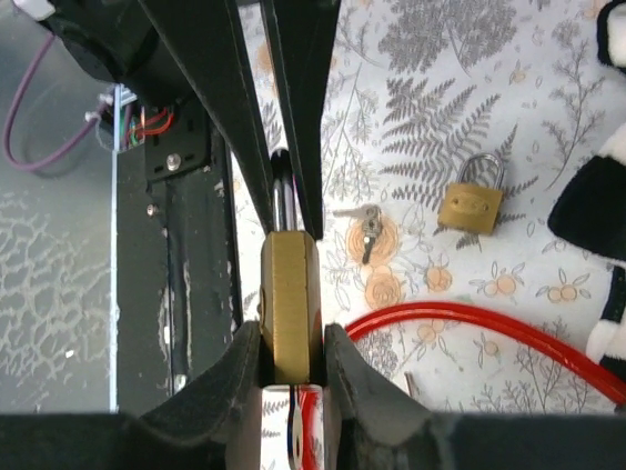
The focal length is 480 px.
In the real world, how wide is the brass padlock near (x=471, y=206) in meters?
0.037
